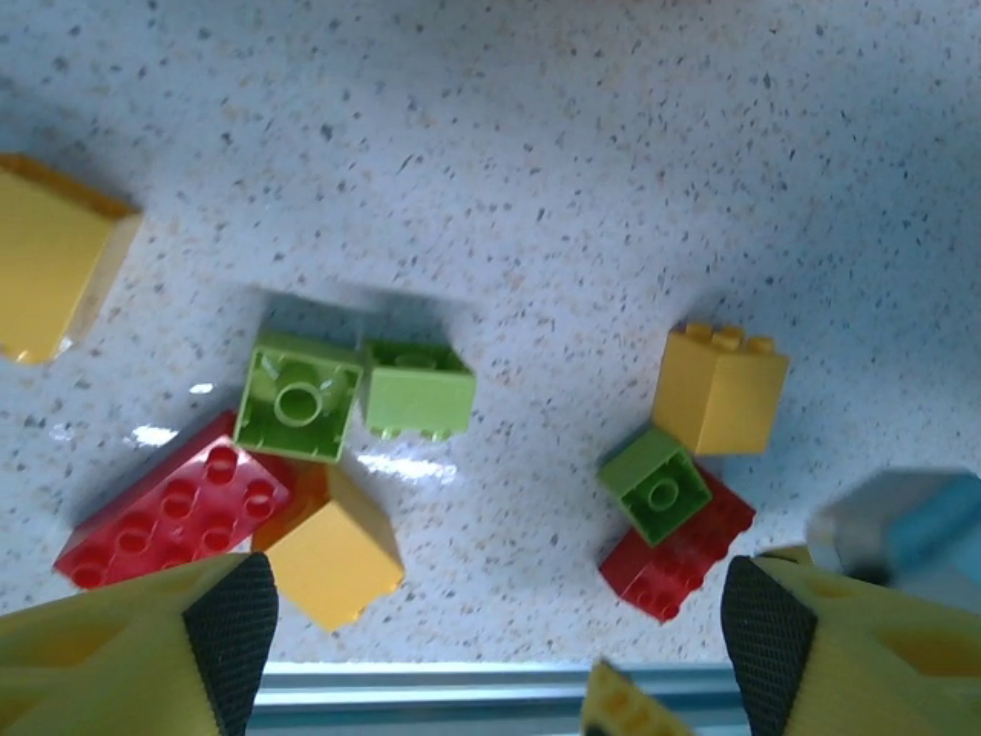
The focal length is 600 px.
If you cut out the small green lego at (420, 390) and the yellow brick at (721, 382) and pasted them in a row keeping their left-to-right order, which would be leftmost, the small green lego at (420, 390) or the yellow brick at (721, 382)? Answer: the small green lego
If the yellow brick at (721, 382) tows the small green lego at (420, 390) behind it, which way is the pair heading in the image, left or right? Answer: right
